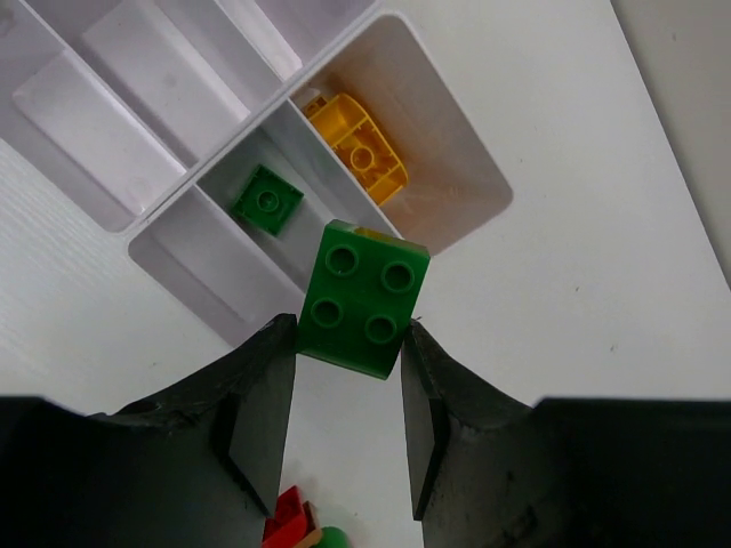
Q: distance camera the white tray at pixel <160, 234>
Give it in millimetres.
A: Somewhere near 271 millimetres.
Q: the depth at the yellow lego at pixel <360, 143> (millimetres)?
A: It's about 245 millimetres away.
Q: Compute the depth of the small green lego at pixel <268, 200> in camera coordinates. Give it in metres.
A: Close to 0.270 metres.
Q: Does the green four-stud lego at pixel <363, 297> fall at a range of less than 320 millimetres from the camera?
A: yes
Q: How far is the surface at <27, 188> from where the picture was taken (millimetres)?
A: Roughly 248 millimetres from the viewpoint.
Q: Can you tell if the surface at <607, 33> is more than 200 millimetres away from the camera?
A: yes
